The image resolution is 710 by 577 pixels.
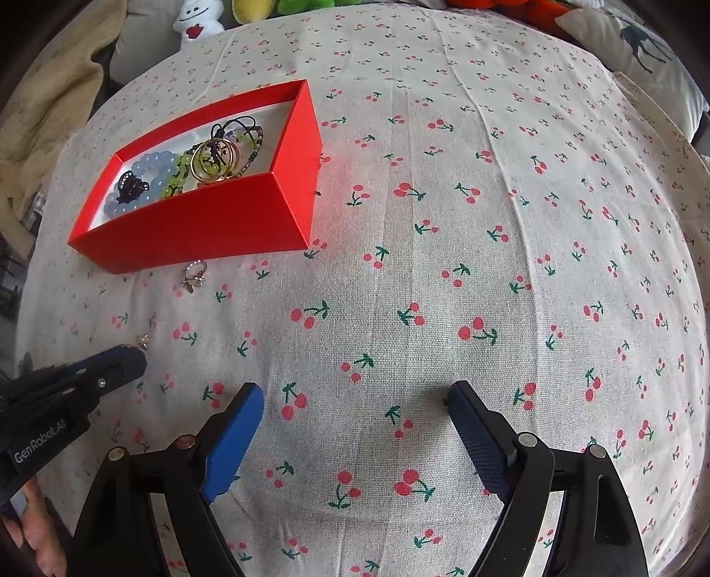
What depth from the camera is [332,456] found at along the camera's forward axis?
106 mm

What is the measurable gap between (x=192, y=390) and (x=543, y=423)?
7.09 inches

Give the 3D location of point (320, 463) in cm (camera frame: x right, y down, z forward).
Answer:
(-1.6, 6.5, 10.5)

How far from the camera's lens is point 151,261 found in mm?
144

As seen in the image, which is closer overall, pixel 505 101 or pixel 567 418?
pixel 567 418

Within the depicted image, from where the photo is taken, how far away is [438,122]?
0.161m

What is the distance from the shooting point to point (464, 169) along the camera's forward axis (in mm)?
146

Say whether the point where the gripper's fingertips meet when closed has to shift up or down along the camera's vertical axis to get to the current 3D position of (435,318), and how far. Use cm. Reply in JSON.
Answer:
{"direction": "up", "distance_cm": 3.4}

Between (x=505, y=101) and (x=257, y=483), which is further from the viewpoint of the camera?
(x=505, y=101)

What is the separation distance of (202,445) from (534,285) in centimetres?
15.9

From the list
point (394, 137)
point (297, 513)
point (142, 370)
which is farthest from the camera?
point (394, 137)

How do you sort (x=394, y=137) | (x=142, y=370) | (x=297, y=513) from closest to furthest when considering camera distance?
(x=297, y=513)
(x=142, y=370)
(x=394, y=137)

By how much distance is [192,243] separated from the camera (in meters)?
0.129

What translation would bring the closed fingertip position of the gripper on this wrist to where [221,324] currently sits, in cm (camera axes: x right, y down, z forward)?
(-7.4, -3.0, 0.5)

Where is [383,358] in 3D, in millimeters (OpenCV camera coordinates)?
(12, 20, 118)

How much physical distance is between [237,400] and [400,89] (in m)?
0.250

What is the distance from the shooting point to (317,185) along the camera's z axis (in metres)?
0.155

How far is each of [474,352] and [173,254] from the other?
0.175 metres

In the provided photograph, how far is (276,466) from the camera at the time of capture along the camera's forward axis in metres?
0.106

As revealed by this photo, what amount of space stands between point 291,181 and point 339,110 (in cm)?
11.8

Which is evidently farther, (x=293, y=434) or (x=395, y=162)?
(x=395, y=162)

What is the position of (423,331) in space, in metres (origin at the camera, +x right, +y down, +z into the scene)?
(0.030, 0.009, 0.119)

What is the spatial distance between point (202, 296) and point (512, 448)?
0.162 metres

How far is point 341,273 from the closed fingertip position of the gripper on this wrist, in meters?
0.056

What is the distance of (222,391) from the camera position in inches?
4.86

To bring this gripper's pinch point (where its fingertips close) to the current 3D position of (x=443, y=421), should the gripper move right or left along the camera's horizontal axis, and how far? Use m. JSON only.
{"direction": "right", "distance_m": 0.036}

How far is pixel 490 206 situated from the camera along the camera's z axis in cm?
13.6
